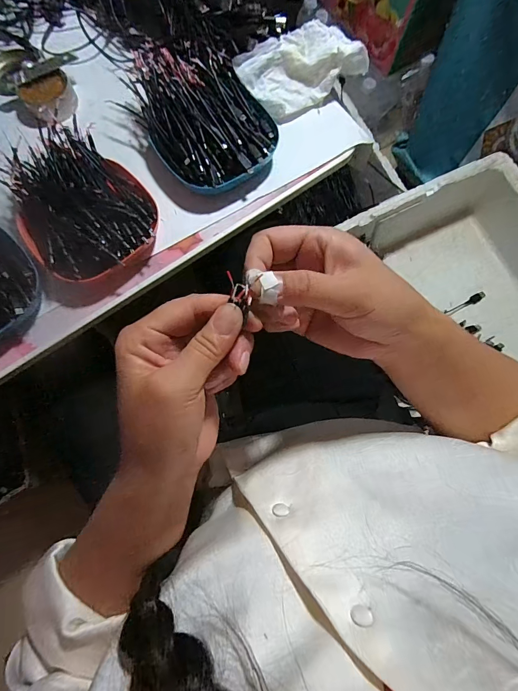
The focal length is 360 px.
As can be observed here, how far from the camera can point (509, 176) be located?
2.115ft

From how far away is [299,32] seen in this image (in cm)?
43.8

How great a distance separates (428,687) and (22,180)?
51.0 centimetres

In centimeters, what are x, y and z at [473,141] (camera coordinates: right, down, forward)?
(43.4, -41.1, 71.8)

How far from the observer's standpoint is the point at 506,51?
0.58 m

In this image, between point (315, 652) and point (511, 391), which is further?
point (511, 391)

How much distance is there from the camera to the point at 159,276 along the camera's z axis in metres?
0.41

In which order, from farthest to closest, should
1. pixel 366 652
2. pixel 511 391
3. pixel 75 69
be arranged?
1. pixel 75 69
2. pixel 511 391
3. pixel 366 652

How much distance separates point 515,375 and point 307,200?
737mm

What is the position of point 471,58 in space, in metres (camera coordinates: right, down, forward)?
(0.370, -0.499, 0.619)

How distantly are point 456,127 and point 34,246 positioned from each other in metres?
0.80

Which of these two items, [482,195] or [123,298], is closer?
[123,298]

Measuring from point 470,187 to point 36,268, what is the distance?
758 millimetres

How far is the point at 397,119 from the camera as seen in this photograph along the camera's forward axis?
38.30 inches

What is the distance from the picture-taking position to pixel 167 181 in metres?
0.44

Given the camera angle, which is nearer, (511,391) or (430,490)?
(430,490)

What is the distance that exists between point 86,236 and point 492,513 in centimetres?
40.7

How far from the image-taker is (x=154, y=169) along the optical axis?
446 mm

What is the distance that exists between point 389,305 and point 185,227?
0.29 meters

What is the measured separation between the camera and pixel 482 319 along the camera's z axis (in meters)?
0.73

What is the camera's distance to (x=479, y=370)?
0.900 feet

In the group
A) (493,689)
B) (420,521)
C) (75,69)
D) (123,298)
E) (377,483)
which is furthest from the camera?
(75,69)

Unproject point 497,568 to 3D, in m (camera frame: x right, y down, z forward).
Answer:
(0.119, 0.111, 0.177)
